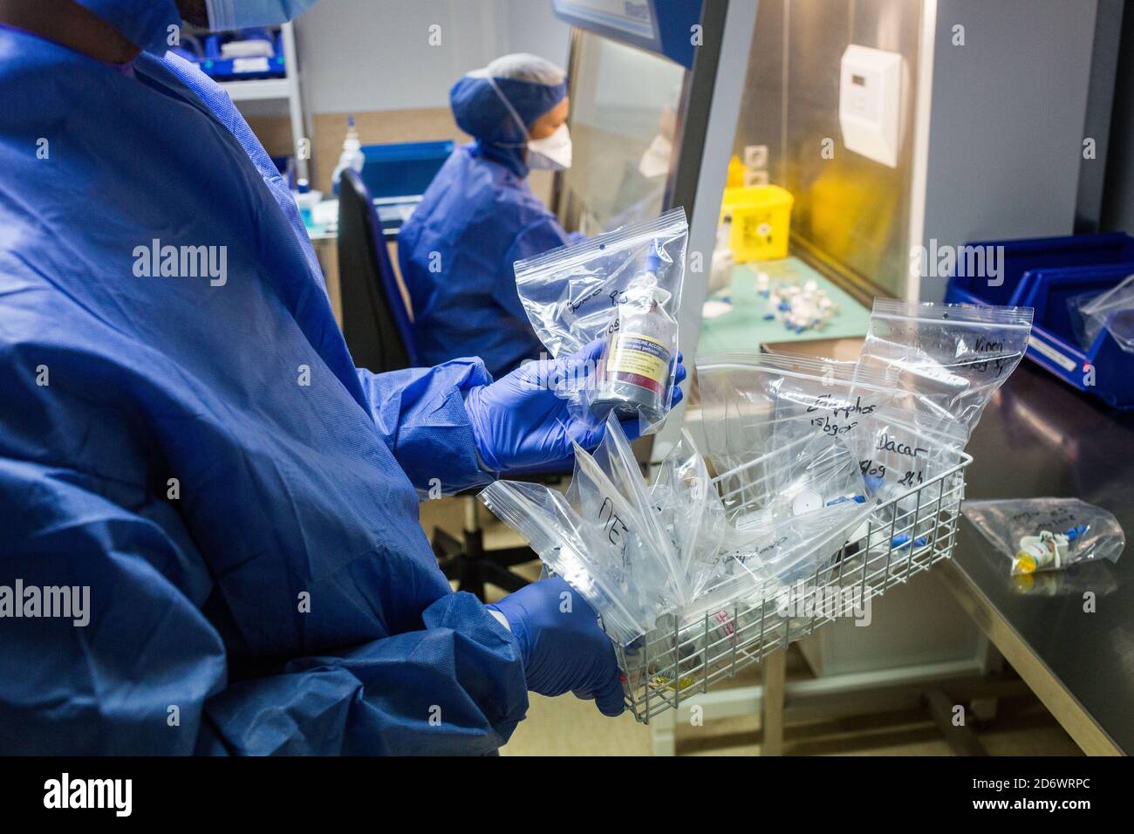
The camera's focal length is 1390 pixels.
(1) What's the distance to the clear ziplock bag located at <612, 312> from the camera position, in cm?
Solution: About 125.4 centimeters
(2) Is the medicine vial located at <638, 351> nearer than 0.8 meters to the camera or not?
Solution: No
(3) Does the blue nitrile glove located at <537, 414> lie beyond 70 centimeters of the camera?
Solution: Yes
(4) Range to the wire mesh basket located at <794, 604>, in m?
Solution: About 1.064 meters
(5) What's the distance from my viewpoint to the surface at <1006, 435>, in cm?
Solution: About 148.2 centimeters
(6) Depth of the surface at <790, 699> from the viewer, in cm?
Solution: About 181.6 centimeters
